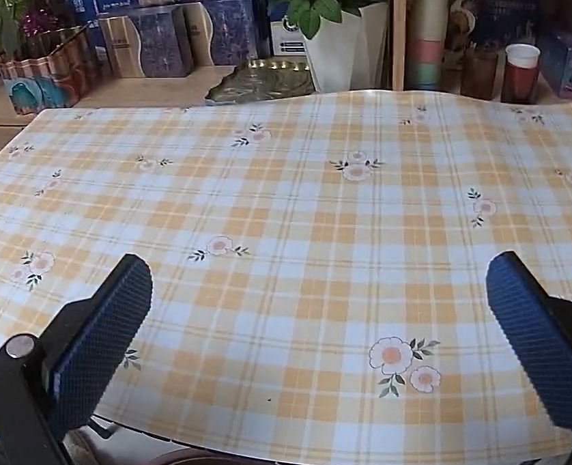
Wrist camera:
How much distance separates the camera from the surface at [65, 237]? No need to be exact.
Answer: About 20 in
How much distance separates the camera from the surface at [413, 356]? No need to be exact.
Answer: About 14 in
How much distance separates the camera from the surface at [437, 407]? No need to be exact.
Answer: About 13 in
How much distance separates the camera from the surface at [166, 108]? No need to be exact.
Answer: About 29 in
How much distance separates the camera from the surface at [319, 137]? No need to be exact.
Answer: About 25 in
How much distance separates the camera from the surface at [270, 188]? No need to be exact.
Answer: About 22 in
